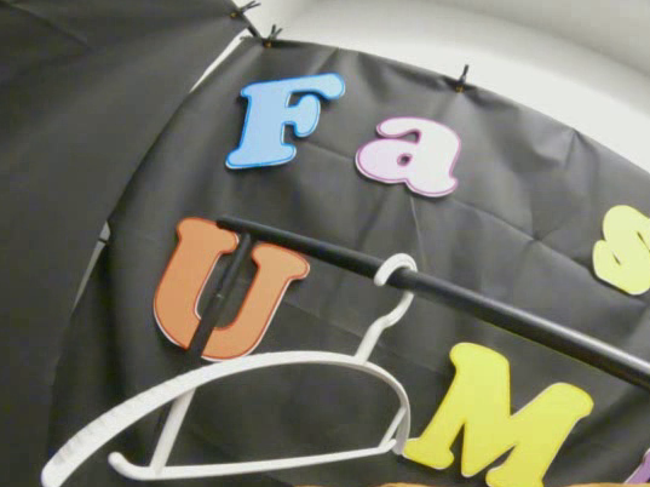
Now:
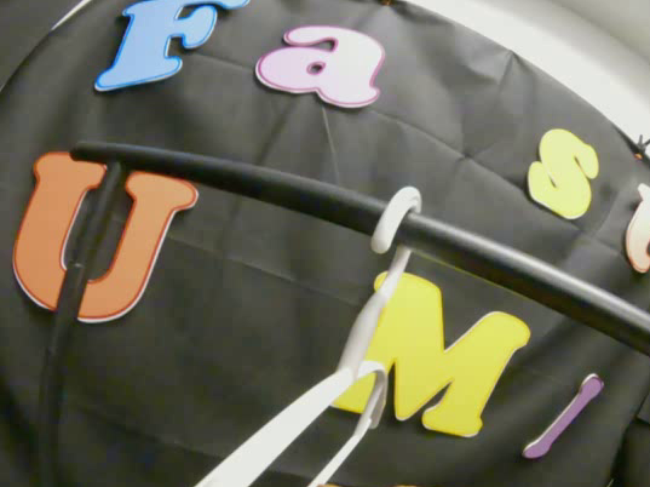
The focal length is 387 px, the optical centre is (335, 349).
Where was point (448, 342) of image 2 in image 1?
[514, 408]
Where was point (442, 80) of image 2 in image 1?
[512, 165]
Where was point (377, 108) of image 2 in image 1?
[456, 196]
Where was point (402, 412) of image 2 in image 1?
[468, 469]
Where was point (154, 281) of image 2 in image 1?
[269, 335]
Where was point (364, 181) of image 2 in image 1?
[445, 265]
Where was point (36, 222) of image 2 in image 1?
[177, 274]
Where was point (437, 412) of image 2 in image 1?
[501, 472]
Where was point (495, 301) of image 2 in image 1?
[561, 372]
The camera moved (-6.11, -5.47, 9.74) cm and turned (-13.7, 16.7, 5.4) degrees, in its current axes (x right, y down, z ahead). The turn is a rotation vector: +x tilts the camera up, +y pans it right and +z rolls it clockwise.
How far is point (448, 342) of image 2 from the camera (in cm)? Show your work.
Same point in image 1: (514, 408)
Lens distortion: too large to triangulate
Depth: about 65.0 cm
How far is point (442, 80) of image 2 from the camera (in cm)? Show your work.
Same point in image 1: (512, 165)
Lens distortion: too large to triangulate
Depth: about 52.6 cm
